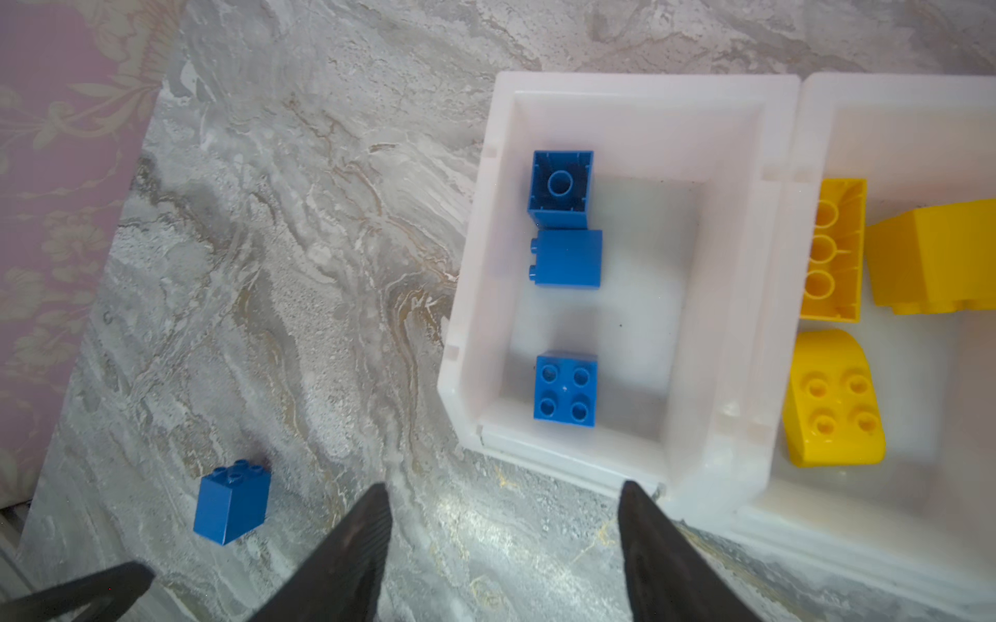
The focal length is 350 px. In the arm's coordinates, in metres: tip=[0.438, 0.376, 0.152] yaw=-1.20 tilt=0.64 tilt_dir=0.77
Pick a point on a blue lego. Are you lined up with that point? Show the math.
Blue lego: at (565, 398)
Going straight down, the gripper lands at: (548, 424)
Gap right in the picture ≈ 0.010 m
Gap up in the picture ≈ 0.014 m
Picture right, in the arm's axes = (cos(yaw), sin(yaw)) = (cos(-1.20), sin(-1.20)) = (0.362, -0.932)
Picture up, in the arm's axes = (-sin(yaw), cos(yaw)) = (0.932, 0.362)
Move = gap right × picture right + gap up × picture up = 0.010 × (0.362, -0.932) + 0.014 × (0.932, 0.362) = (0.017, -0.004) m
Goal = tip + move = (0.438, 0.376) + (0.017, -0.004) = (0.455, 0.372) m
Length of the move = √(0.017² + (-0.004)²) = 0.017 m
Lined up (within 0.02 m)? 0.017 < 0.02, so yes
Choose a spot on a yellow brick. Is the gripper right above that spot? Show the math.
Yellow brick: at (835, 435)
Going straight down, the gripper lands at: (548, 424)
Gap right in the picture ≈ 0.133 m
Gap up in the picture ≈ 0.000 m
Picture right, in the arm's axes = (cos(yaw), sin(yaw)) = (cos(-1.20), sin(-1.20)) = (0.362, -0.932)
Picture up, in the arm's axes = (-sin(yaw), cos(yaw)) = (0.932, 0.362)
Move = gap right × picture right + gap up × picture up = 0.133 × (0.362, -0.932) + 0.000 × (0.932, 0.362) = (0.048, -0.124) m
Goal = tip + move = (0.438, 0.376) + (0.048, -0.124) = (0.486, 0.252) m
Length of the move = √(0.048² + (-0.124)²) = 0.133 m
Lined up (within 0.02 m)? 0.133 ≥ 0.02, so no
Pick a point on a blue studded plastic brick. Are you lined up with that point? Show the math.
Blue studded plastic brick: at (233, 495)
Going straight down, the gripper lands at: (548, 424)
Gap right in the picture ≈ -0.231 m
Gap up in the picture ≈ -0.061 m
Picture right, in the arm's axes = (cos(yaw), sin(yaw)) = (cos(-1.20), sin(-1.20)) = (0.362, -0.932)
Picture up, in the arm's axes = (-sin(yaw), cos(yaw)) = (0.932, 0.362)
Move = gap right × picture right + gap up × picture up = -0.231 × (0.362, -0.932) + (-0.061) × (0.932, 0.362) = (-0.140, 0.193) m
Goal = tip + move = (0.438, 0.376) + (-0.140, 0.193) = (0.298, 0.569) m
Length of the move = √((-0.140)² + 0.193²) = 0.238 m
Lined up (within 0.02 m)? 0.238 ≥ 0.02, so no
